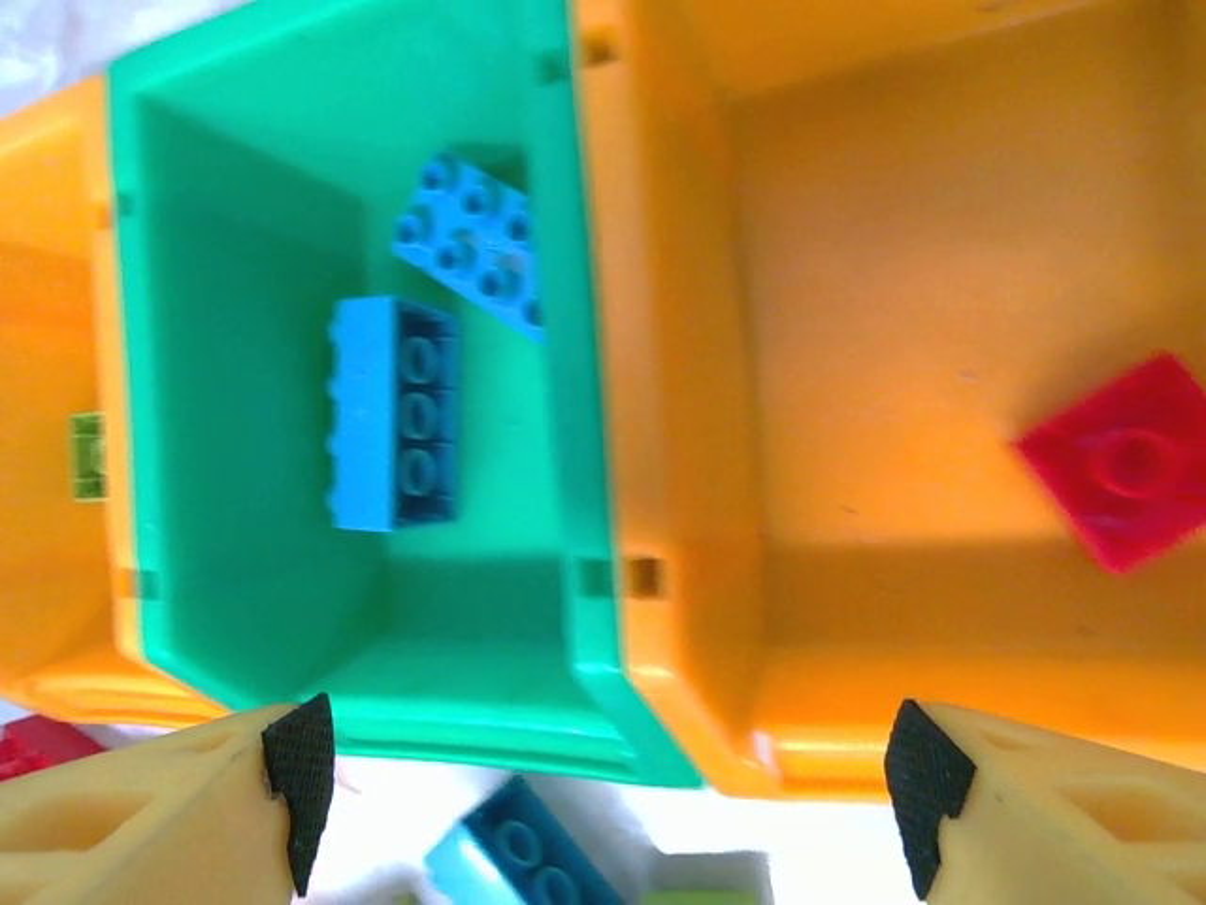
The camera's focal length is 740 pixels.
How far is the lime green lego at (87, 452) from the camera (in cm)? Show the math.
Physical size ≈ 3.1 cm
Edge pixels: (86, 413), (90, 500)
Apparent size = sqrt((90 - 86)^2 + (500 - 413)^2) = 87 px
Depth = focal length * physical size / apparent size = 740 * 3.1 / 87 = 26.4 cm
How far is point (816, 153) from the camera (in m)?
0.183
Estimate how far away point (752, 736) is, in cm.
14.7
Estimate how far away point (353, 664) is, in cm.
20.7
